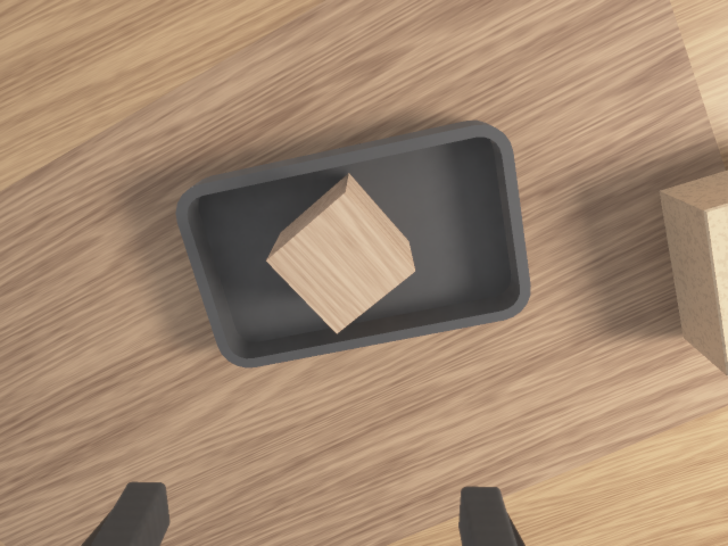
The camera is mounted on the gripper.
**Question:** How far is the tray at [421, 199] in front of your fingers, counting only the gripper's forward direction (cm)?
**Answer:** Something like 15.5 centimeters.

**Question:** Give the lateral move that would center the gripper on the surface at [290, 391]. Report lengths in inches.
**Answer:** Best guess: 1.1 inches to the left.

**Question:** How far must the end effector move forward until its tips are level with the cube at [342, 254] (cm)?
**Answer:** Still 11.3 centimeters.

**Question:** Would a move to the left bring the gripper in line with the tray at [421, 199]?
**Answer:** No

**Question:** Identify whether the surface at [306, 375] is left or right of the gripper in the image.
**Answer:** It's left for the surface at [306, 375].

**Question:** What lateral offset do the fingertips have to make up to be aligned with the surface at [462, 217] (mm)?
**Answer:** 54 millimeters to the right to line up with the surface at [462, 217].

